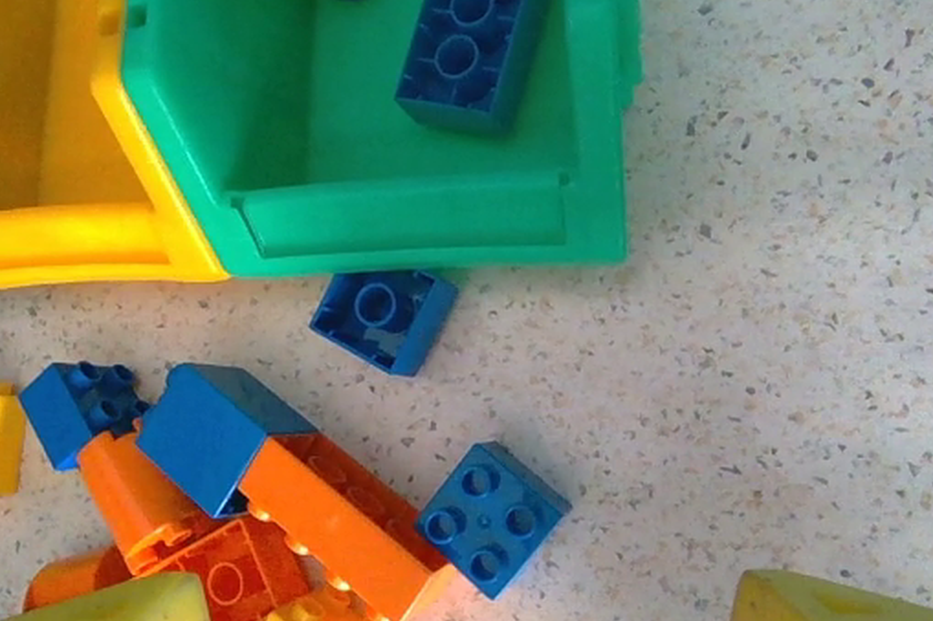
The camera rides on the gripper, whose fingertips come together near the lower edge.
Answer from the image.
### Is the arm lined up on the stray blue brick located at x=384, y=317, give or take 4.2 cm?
Yep.

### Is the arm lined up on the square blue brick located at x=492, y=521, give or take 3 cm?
Nope.

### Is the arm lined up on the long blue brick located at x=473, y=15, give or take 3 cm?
Nope.

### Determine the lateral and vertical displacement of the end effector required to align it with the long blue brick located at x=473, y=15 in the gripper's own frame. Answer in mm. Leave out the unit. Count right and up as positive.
3, 65

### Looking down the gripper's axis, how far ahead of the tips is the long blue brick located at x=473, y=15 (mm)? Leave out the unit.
169

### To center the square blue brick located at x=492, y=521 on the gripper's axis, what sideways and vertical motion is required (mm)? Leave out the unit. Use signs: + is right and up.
8, -61

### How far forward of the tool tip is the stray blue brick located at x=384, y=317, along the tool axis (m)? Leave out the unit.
0.132

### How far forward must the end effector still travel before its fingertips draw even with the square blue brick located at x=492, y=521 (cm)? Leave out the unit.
8.9

